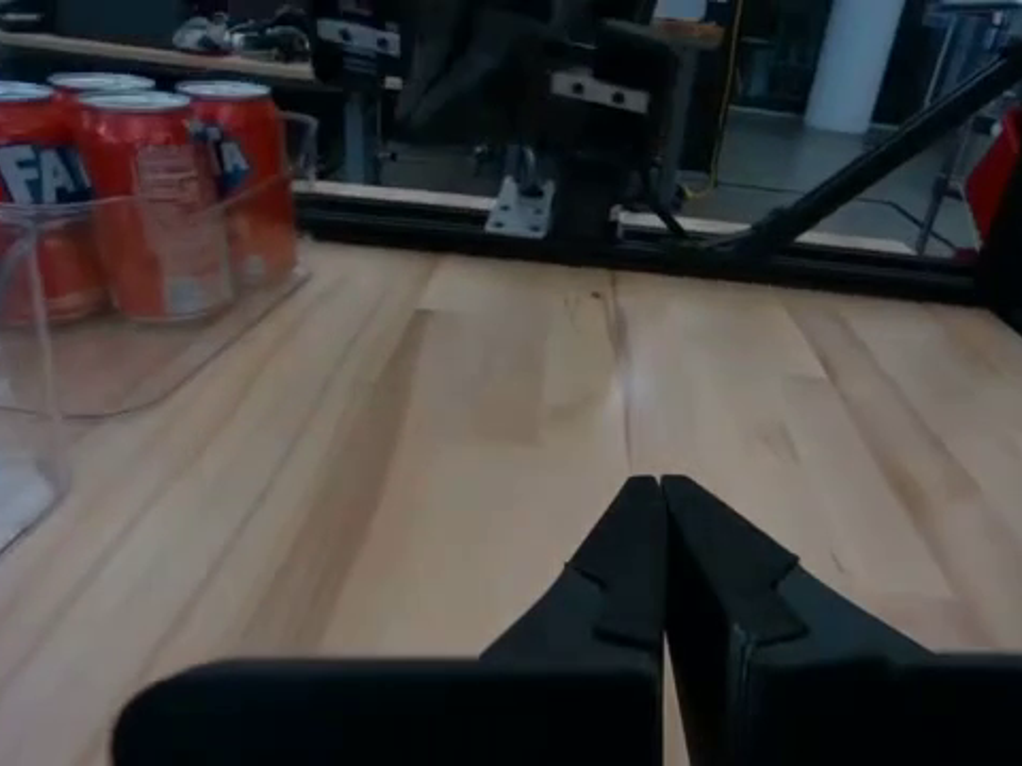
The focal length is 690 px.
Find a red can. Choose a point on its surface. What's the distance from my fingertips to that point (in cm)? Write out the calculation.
Where the fingertips would meet: pixel (649, 510), depth: about 11.0 cm
Red can: pixel (158, 213), depth: about 37.3 cm
Ahead = object depth - fingertip depth = 37.3 - 11.0 = 26.3 cm
Right of the fingertips: about -24.3 cm
Down from the fingertips: about -11.5 cm
Total distance = sqrt(ahead^2 + right^2 + down^2) = sqrt(26.3^2 + (-24.3)^2 + (-11.5)^2) = 37.6 cm
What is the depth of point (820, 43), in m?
4.697
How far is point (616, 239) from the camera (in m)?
0.596
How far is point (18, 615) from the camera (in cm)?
22.8
